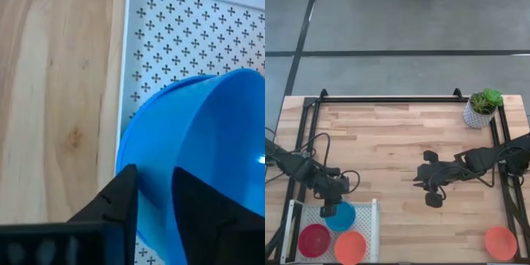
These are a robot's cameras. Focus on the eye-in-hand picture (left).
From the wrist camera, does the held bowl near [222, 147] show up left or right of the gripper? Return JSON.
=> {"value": "right"}
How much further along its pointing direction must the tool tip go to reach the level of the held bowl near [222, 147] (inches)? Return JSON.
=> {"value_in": 2.2}
